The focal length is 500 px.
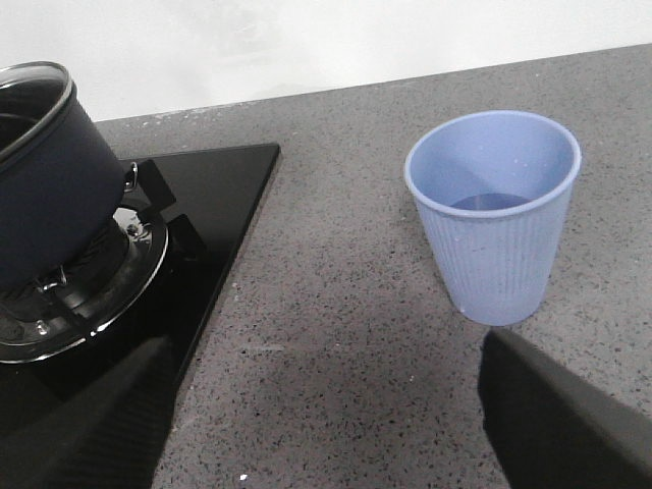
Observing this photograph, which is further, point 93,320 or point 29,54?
point 29,54

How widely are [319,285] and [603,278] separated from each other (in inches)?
7.14

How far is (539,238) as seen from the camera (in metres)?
0.24

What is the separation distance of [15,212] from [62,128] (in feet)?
0.20

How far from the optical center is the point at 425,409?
275 mm

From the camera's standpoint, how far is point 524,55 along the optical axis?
1.601ft

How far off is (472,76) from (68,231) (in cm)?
38.2

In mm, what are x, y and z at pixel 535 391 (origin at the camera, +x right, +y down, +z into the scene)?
(35, 27, 85)

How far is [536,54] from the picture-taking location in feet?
1.59

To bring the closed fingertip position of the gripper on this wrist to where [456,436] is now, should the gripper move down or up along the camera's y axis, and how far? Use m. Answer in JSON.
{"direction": "down", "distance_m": 0.073}

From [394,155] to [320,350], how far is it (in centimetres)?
20.0

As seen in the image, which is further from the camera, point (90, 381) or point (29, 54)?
point (29, 54)

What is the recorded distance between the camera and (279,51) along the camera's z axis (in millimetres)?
533

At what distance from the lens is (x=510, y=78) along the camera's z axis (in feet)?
1.55

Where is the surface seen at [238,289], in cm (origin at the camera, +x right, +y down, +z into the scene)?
(-6.9, 4.2, 37.6)

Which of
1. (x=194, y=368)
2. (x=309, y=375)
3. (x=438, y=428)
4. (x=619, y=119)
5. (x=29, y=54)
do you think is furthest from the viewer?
(x=29, y=54)

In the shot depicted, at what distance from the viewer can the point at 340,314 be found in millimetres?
335

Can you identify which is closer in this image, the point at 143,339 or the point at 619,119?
the point at 143,339

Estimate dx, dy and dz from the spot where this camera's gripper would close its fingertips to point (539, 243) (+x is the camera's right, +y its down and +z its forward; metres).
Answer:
(0.100, -0.027, 0.124)

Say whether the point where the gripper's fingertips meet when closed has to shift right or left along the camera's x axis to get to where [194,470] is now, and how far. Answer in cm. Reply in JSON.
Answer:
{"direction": "left", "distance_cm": 7.7}

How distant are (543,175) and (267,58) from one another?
36.7 centimetres

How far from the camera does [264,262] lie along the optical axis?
0.39m

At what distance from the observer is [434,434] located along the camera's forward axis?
10.41 inches

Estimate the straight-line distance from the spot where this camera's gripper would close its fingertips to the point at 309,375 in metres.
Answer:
0.20

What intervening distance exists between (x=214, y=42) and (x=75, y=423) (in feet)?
1.73

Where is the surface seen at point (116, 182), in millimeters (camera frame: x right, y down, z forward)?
(-159, -38, 374)

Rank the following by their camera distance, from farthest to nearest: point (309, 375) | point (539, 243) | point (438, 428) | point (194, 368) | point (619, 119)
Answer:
1. point (619, 119)
2. point (194, 368)
3. point (309, 375)
4. point (438, 428)
5. point (539, 243)
